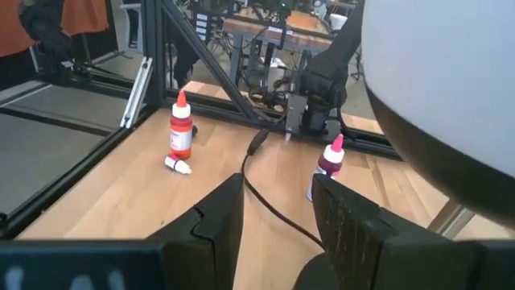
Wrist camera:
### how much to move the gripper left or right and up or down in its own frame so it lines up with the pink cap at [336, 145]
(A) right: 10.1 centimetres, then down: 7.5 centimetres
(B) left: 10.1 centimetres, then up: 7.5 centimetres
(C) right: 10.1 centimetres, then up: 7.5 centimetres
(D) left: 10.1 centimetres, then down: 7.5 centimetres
(A) right: 10.1 centimetres, then down: 7.5 centimetres

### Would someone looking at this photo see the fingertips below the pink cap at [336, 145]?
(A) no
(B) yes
(B) yes

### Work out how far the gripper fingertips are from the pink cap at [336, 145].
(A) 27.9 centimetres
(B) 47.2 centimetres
(A) 27.9 centimetres

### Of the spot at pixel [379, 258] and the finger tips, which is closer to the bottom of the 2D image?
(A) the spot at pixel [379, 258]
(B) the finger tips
(A) the spot at pixel [379, 258]

